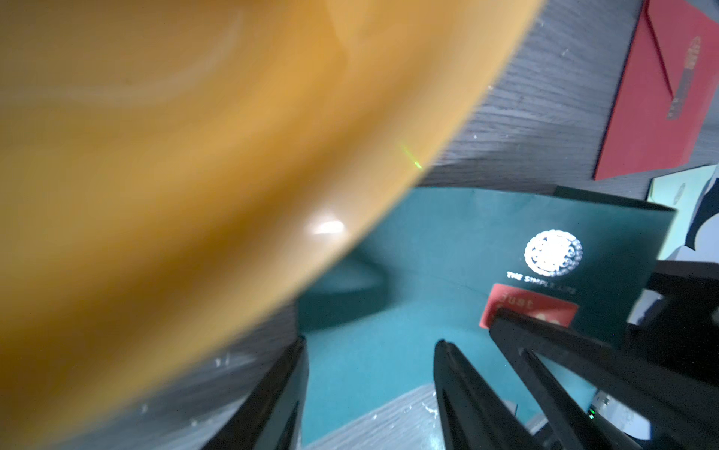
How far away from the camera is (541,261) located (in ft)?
0.39

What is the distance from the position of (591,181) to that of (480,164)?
0.12 m

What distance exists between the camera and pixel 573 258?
0.383 feet

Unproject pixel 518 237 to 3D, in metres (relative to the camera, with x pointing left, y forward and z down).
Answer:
(-0.073, 0.119, 0.009)

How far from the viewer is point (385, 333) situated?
0.368 feet

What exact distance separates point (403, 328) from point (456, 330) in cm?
3.6

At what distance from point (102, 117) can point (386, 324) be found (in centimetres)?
10.8

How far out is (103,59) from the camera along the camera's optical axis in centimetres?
5.0

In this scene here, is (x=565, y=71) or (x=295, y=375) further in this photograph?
(x=565, y=71)

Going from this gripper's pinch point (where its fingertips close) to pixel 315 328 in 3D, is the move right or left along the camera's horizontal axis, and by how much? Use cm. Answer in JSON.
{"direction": "left", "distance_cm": 1.9}

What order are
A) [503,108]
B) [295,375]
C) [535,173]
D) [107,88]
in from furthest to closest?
[535,173], [503,108], [295,375], [107,88]

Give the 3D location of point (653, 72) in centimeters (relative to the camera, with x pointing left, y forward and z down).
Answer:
(-19.5, 16.9, -9.1)

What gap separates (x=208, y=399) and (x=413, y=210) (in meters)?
0.09

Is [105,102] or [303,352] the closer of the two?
[105,102]

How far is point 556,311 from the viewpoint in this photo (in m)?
0.12

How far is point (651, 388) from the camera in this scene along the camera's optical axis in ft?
0.24

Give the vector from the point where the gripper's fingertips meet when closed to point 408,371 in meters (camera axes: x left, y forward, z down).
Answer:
(-0.022, 0.033, 0.023)

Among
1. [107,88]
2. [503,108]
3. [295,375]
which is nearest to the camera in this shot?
[107,88]

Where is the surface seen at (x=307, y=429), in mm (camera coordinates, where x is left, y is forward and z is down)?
(24, 107, 84)

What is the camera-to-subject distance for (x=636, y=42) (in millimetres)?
146

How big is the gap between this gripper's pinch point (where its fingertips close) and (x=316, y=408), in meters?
0.03

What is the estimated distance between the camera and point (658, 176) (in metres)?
0.23

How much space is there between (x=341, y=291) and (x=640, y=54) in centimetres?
22.2

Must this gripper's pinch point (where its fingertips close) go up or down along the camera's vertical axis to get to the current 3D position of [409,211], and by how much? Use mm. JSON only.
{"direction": "up", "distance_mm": 53}

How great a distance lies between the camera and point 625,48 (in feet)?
0.47

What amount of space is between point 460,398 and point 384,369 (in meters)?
0.05
